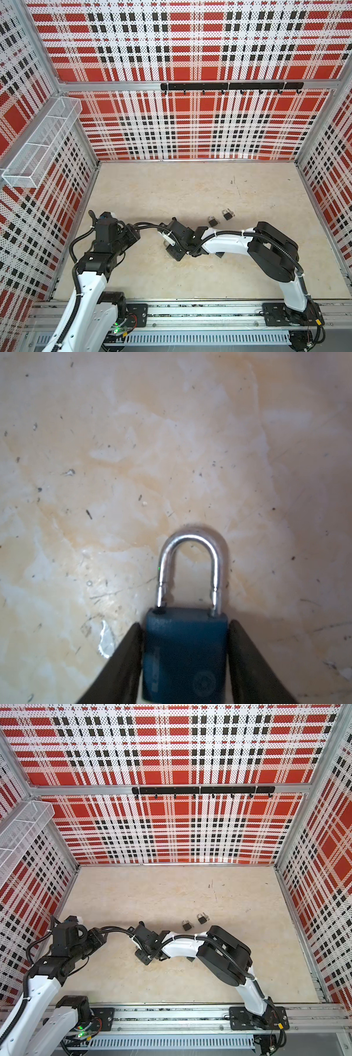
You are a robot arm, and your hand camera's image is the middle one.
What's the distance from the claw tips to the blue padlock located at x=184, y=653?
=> 10 millimetres
